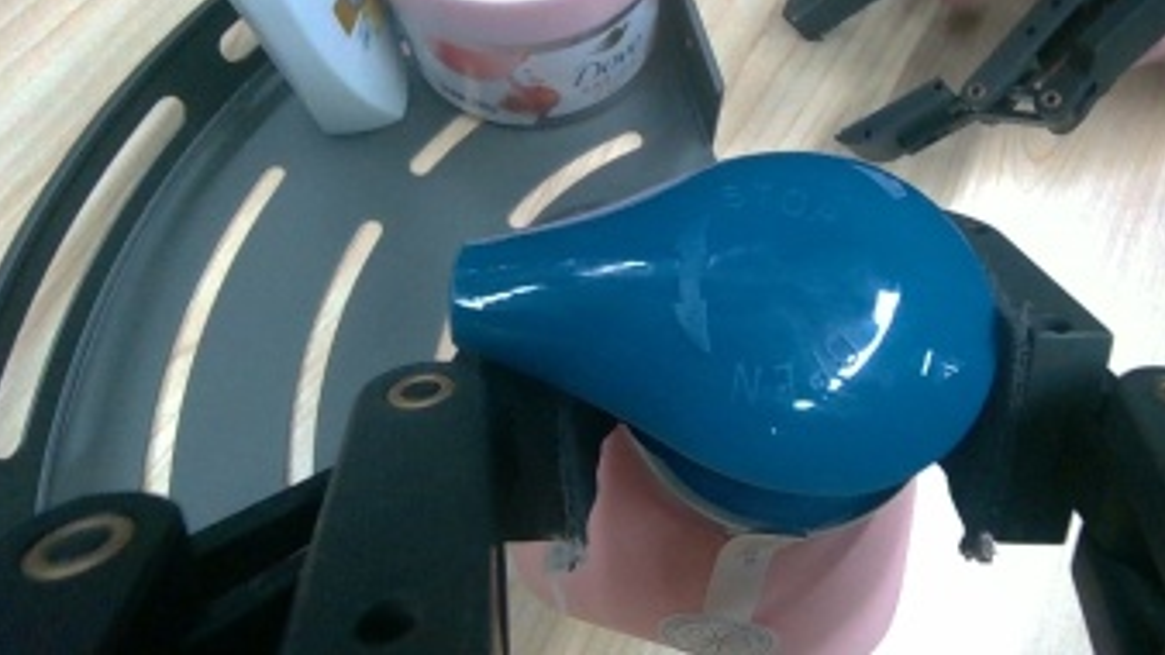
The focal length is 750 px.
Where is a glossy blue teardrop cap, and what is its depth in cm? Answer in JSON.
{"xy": [756, 308], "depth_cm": 7.6}
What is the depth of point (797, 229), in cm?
8.0
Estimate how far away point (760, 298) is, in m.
0.076
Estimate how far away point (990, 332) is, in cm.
8.1
